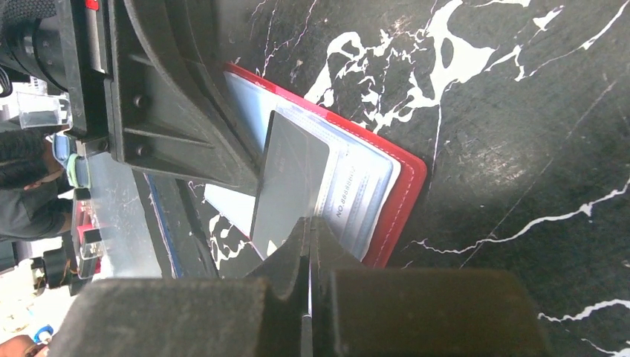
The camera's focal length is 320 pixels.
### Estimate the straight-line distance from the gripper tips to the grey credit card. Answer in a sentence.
The grey credit card is 1.4 in away.

